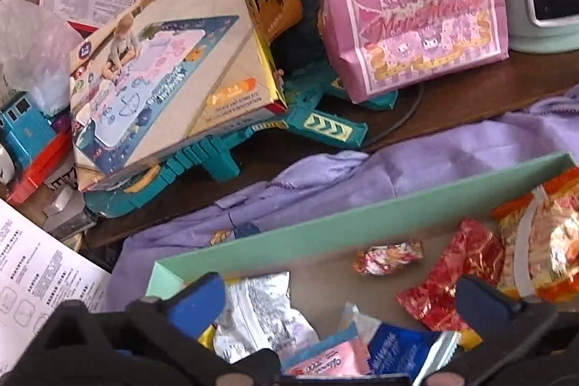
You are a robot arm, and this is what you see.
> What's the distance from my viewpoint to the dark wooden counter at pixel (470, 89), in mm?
394 mm
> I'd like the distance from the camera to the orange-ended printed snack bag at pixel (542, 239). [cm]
18.9 cm
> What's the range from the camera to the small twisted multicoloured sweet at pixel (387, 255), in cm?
28.8 cm
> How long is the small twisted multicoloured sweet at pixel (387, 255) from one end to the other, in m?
0.059 m
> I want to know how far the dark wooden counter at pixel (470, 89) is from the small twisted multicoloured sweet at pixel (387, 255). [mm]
234 mm
